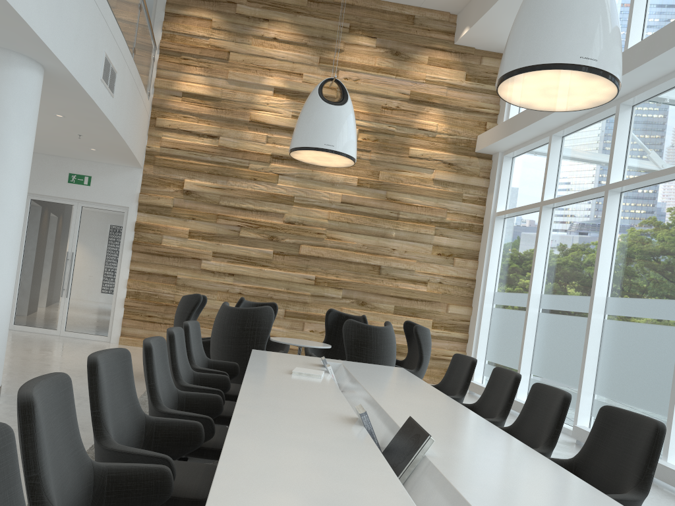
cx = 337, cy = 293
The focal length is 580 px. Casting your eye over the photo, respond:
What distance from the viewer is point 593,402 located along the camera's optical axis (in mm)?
7279

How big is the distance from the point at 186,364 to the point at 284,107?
23.2ft

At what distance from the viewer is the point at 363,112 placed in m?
10.5

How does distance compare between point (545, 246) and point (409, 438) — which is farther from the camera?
point (545, 246)

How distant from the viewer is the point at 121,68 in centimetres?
736

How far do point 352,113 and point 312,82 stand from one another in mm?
3383

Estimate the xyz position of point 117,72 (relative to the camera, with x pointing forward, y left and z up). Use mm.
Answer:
(7182, 2701, 2721)

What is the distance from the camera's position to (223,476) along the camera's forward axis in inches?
74.8

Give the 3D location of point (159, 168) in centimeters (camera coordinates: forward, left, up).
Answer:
(1023, 312, 219)

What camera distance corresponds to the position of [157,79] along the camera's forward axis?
33.4 feet

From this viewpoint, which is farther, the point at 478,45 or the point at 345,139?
the point at 478,45

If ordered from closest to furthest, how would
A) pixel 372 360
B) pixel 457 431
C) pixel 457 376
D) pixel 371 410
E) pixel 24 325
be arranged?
pixel 457 431
pixel 371 410
pixel 457 376
pixel 372 360
pixel 24 325

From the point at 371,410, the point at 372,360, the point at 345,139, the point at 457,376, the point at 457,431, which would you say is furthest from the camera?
the point at 345,139

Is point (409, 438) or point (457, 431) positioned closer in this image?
point (409, 438)

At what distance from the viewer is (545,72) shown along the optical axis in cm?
403

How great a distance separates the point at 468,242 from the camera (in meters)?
10.7

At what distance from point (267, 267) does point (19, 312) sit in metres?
4.39

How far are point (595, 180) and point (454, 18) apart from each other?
182 inches

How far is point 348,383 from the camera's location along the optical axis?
4701 millimetres

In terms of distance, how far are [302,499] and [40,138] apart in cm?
878

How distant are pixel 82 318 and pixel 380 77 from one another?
268 inches

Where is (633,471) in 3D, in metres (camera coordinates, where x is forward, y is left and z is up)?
(2.87, -1.45, -0.87)

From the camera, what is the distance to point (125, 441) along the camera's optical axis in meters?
2.76
